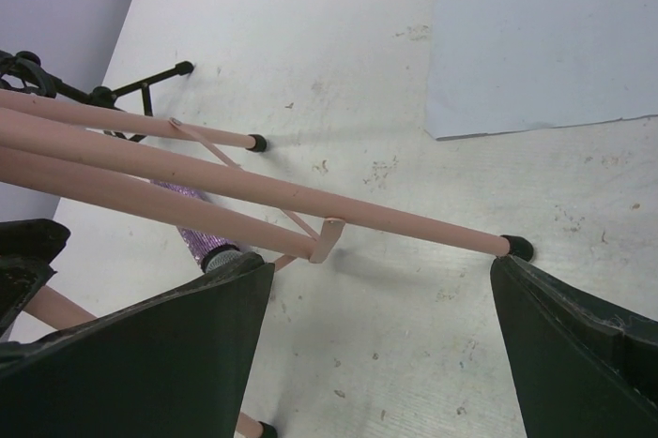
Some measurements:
Compared with the fingertips, the pink leg tube at 35,135 sits off to the side by 5 in to the left.
The pink leg tube at 35,135 sits 6 in from the camera.
